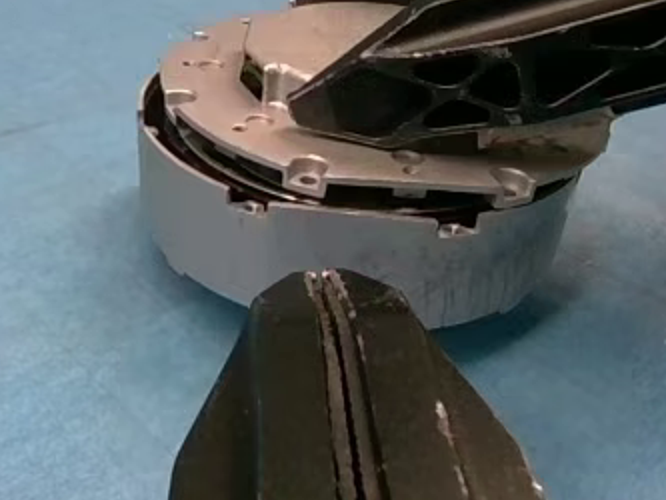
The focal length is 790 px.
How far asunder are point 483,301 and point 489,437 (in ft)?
0.257

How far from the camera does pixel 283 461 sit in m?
0.065

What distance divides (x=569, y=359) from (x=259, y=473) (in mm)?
114

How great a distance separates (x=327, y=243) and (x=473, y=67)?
0.038 meters

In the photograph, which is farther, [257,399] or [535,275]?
[535,275]

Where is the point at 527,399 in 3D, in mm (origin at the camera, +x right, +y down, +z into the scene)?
(36, 28, 155)

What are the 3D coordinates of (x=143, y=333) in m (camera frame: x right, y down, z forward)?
(-0.039, 0.017, 0.161)

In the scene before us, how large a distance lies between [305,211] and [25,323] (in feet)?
0.223

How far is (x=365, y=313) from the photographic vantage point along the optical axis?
0.277 ft

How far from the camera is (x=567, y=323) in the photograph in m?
0.174

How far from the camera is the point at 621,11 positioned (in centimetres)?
12.0

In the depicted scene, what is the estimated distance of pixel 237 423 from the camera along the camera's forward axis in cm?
7.2

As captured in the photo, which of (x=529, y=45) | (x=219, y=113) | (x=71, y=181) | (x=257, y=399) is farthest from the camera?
(x=71, y=181)

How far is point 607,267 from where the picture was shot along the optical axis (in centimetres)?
19.1

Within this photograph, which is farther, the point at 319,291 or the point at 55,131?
the point at 55,131

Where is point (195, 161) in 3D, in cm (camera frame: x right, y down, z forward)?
(-2.6, -1.7, 14.6)

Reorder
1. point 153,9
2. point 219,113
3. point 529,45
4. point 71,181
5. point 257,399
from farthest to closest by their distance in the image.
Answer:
point 153,9 > point 71,181 > point 219,113 > point 529,45 > point 257,399

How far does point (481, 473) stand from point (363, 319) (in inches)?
0.86

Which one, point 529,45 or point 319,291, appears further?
point 529,45

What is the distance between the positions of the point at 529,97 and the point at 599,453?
0.066m

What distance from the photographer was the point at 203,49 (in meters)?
0.169

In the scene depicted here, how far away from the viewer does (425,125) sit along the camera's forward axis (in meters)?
0.135

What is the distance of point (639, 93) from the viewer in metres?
0.129
